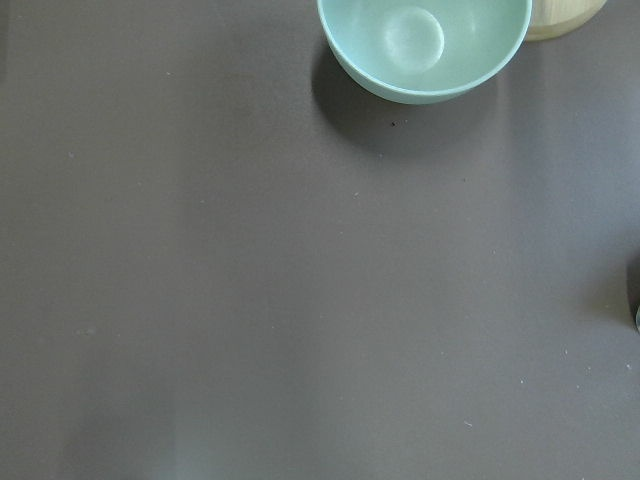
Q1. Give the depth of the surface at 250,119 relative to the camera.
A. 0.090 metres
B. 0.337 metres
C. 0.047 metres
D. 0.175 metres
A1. B. 0.337 metres

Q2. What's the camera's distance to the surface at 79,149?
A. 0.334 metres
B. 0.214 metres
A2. A. 0.334 metres

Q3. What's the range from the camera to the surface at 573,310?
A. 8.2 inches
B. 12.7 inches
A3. B. 12.7 inches

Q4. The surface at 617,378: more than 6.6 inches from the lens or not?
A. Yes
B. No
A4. A. Yes

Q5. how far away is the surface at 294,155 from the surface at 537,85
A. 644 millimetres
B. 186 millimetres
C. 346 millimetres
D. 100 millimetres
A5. B. 186 millimetres

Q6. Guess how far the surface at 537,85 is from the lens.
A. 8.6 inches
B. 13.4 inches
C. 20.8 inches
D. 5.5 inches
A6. B. 13.4 inches

